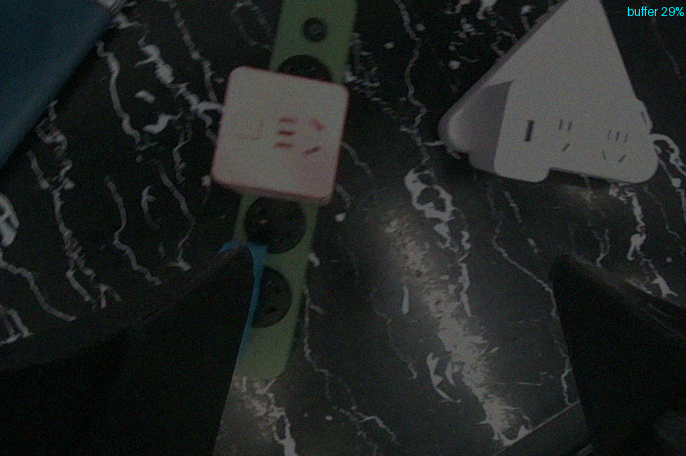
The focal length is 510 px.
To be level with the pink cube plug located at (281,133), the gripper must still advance 4.2in.
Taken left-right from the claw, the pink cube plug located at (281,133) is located 2.5in left.
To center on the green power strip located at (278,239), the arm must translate left.
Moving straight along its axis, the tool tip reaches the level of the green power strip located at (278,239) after 3.9in.
